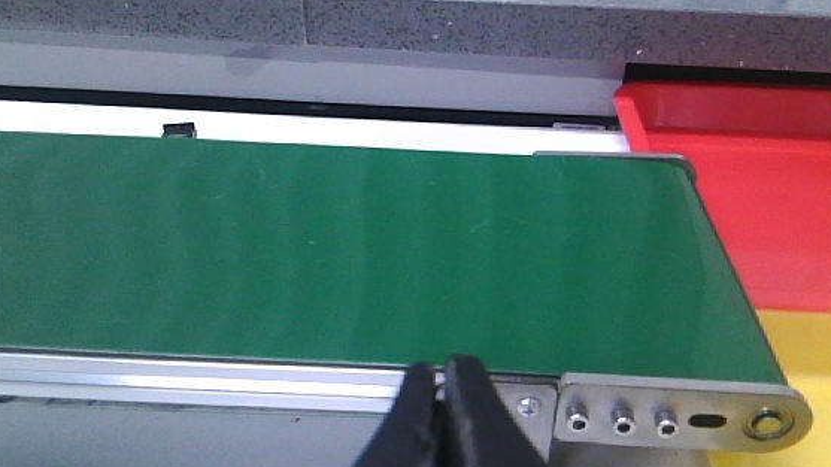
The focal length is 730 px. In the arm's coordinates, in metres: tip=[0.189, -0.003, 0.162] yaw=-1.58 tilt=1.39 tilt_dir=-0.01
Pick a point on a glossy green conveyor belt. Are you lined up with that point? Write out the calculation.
Glossy green conveyor belt: at (187, 248)
Where the gripper would land if lowered straight down: below the image
Offset right in the image ≈ -0.105 m
Offset up in the image ≈ 0.162 m
Image right, in the arm's axes = (cos(yaw), sin(yaw)) = (cos(-1.58), sin(-1.58)) = (-0.009, -1.000)
Image up, in the arm's axes = (-sin(yaw), cos(yaw)) = (1.000, -0.009)
Move = offset right × image right + offset up × image up = -0.105 × (-0.009, -1.000) + 0.162 × (1.000, -0.009) = (0.163, 0.104) m
Target = tip + move = (0.189, -0.003) + (0.163, 0.104) = (0.352, 0.101) m
Distance to move = √(0.163² + 0.104²) = 0.193 m
Lined up (within 0.02 m)? 0.193 ≥ 0.02, so no
